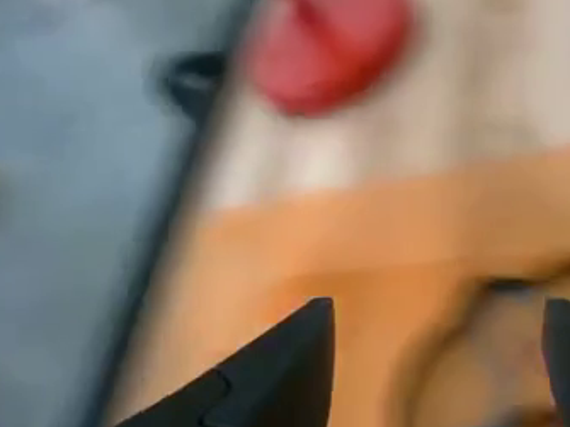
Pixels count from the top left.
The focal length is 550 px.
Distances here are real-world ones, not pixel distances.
The Euclidean distance from point (12,92) to point (138,84) measures 1041 mm.
Point (12,92) has a depth from the camera of 3244 mm.
Of point (351,165) and point (17,17), the lower depth value goes to point (351,165).
Between point (138,84) and point (427,296), the nearer to the camera turns out to be point (427,296).
